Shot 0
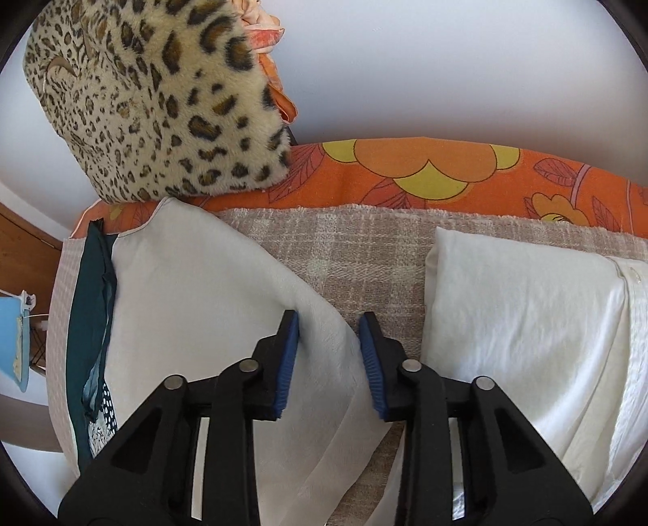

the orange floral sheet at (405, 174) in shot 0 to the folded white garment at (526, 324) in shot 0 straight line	12.2cm
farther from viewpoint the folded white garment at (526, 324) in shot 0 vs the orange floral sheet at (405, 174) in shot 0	The orange floral sheet
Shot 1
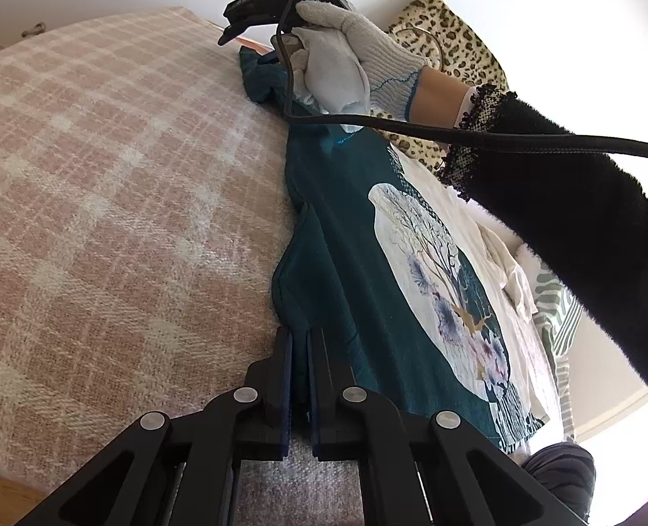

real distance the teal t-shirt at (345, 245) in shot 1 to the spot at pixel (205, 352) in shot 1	11.4cm
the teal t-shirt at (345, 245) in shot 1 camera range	18.9cm
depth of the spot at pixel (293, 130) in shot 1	25.4cm
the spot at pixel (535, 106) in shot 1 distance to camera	60.6cm
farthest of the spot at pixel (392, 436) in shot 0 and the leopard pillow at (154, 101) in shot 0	The leopard pillow at (154, 101) in shot 0
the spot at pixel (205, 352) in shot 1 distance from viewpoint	10.0cm
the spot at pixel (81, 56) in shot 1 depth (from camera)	12.8cm
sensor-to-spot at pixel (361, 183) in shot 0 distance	16.2cm
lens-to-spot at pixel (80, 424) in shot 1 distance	5.6cm
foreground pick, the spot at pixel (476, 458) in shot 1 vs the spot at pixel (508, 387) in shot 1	The spot at pixel (476, 458) in shot 1
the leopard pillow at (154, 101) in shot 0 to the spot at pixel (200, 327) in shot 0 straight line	16.9cm
